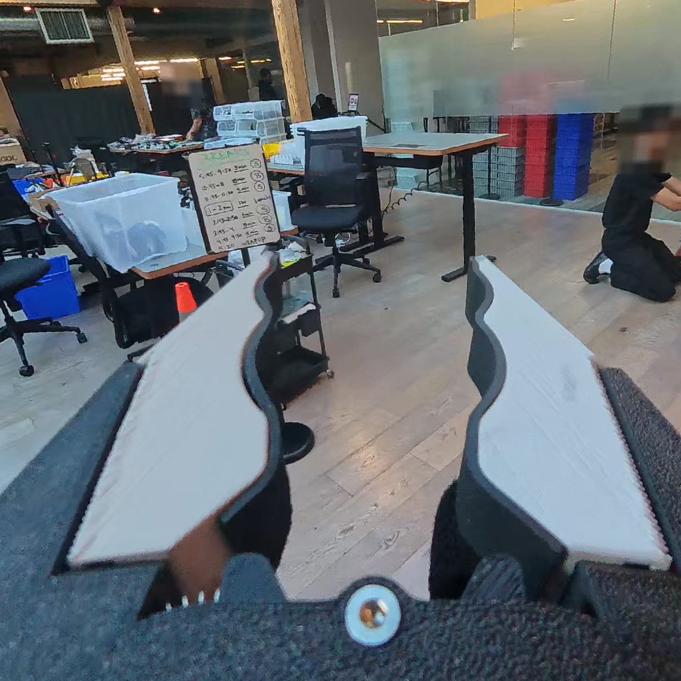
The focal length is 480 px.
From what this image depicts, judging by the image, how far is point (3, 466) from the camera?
2.32 m

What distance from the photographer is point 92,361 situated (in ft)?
10.21

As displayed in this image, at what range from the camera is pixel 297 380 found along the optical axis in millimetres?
2382

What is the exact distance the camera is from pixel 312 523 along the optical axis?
1.75 m

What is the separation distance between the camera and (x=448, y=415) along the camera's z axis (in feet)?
7.02

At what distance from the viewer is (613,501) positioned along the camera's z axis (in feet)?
0.22

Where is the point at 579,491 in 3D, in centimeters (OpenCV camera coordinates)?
(3.5, 2.2, 6.8)

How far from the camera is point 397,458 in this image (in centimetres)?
196.0

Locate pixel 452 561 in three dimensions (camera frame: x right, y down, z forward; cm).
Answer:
(19.2, 36.3, 80.4)

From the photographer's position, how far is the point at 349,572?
1.56 m

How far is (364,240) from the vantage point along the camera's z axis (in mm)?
4447

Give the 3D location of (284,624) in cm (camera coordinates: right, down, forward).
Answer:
(-0.5, 3.0, 5.4)
